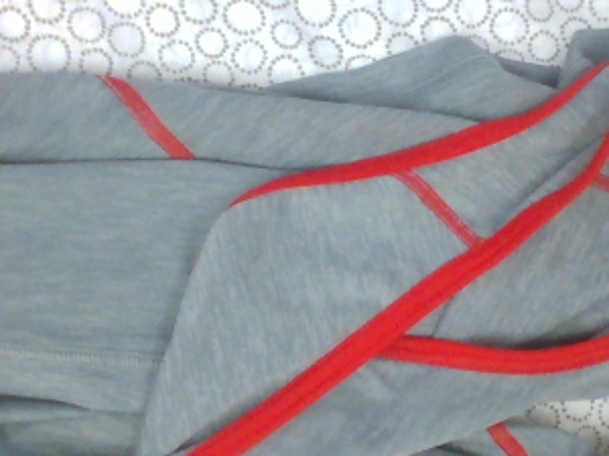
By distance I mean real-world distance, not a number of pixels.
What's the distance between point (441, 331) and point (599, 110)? Somewhere around 104 millimetres.
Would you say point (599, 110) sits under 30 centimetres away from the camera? nope
